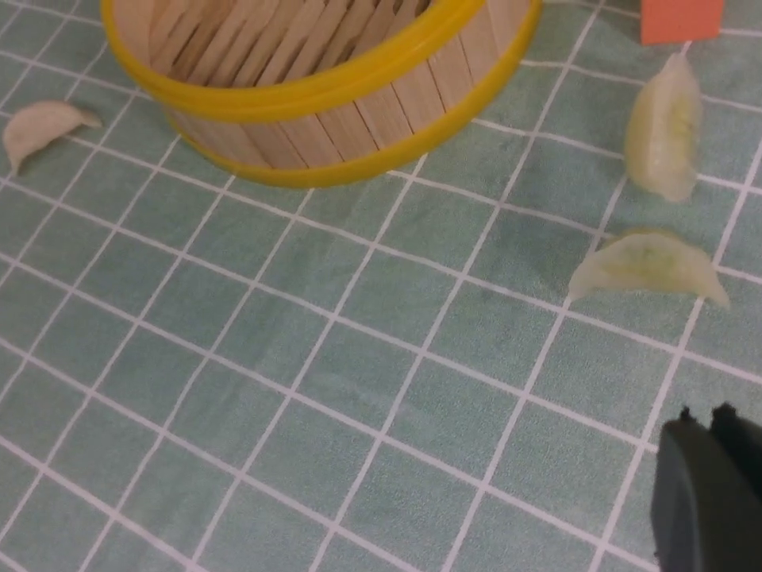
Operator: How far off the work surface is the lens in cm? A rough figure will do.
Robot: 28 cm.
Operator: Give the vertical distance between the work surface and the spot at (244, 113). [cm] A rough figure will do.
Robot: 6 cm.
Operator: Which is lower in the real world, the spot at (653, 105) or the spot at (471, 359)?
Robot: The spot at (471, 359).
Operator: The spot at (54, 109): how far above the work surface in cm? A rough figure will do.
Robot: 2 cm.
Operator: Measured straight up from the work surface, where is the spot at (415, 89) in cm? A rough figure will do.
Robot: 4 cm.
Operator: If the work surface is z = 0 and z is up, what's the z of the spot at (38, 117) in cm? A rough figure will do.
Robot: 2 cm.
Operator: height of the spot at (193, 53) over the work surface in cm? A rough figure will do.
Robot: 3 cm.
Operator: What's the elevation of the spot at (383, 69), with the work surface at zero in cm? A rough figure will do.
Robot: 6 cm.
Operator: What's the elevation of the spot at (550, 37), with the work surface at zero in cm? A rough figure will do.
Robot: 0 cm.
